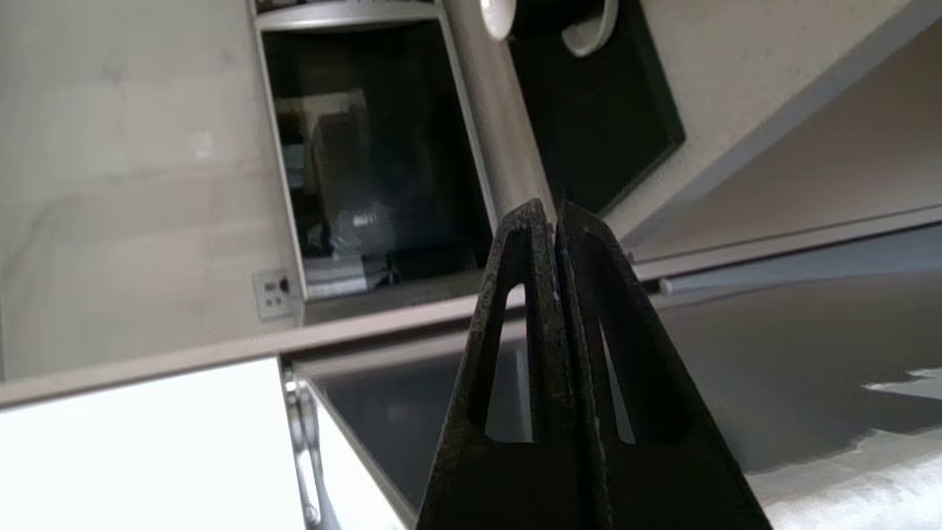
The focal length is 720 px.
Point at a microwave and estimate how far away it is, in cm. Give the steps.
Location: (392, 216)
Opposite edges: (276, 138), (468, 104)
Size in pixels = sqrt((468 - 276)**2 + (138 - 104)**2) = 195 px
Real size ~ 26.7 cm
Distance = focal length * real size / size in pixels = 720 * 26.7 / 195 = 98.6 cm
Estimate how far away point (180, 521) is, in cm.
56.8
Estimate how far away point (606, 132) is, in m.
0.682
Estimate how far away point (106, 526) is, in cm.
55.4
